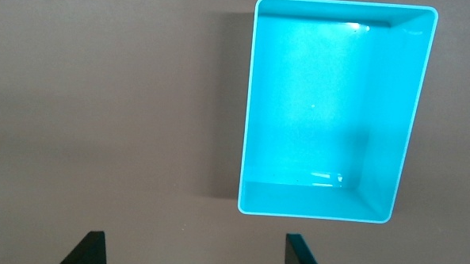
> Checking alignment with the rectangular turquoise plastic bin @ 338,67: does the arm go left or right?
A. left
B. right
B. right
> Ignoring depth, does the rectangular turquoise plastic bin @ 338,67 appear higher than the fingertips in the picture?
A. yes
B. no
A. yes
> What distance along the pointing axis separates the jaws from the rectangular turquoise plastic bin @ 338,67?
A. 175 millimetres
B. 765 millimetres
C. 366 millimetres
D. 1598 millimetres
C. 366 millimetres
